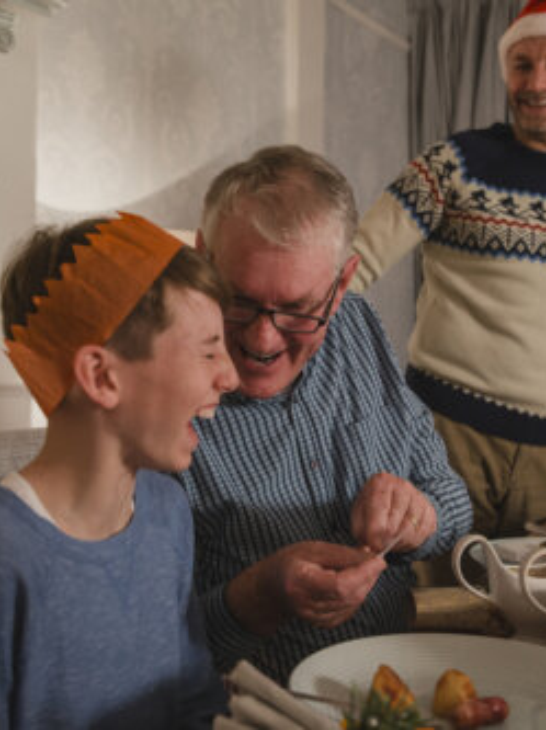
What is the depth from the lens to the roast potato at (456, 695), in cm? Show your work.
Opposite edges: (432, 710), (471, 680)
Physical size across the line of sight ~ 3.8 cm
Size in pixels = sqrt((471 - 432)**2 + (710 - 680)**2) = 49 px
Focal length ~ 840 px
Depth = focal length * physical size / size in pixels = 840 * 3.8 / 49 = 65.1 cm
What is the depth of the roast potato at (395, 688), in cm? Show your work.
Opposite edges: (374, 672), (413, 705)
Physical size across the line of sight ~ 3.9 cm
Size in pixels = sqrt((413 - 374)**2 + (705 - 672)**2) = 51 px
Depth = focal length * physical size / size in pixels = 840 * 3.9 / 51 = 64.2 cm
